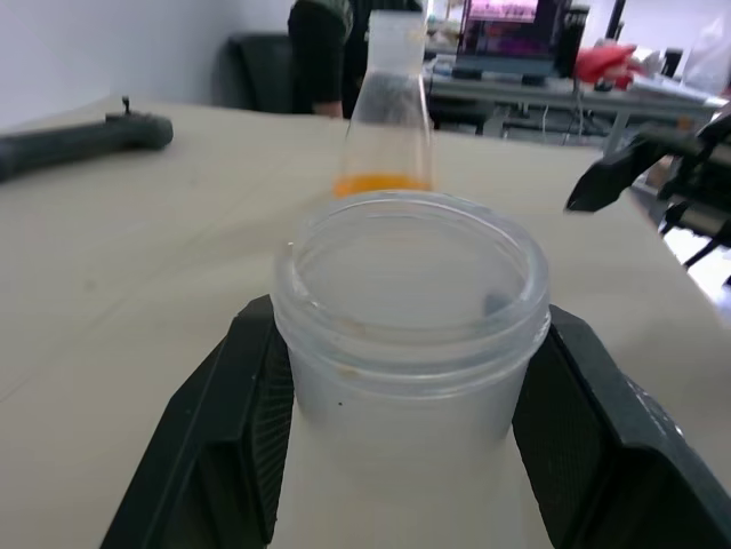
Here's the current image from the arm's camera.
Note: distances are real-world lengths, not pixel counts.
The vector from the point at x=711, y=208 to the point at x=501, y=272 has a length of 9 inches.
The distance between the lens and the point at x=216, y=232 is 15 inches.
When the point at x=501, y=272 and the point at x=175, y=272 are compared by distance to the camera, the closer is the point at x=501, y=272.
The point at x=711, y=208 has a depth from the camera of 10 inches.
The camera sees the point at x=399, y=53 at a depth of 14 inches.
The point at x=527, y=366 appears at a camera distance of 3 inches.
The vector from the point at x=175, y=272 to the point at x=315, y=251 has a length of 10 inches.
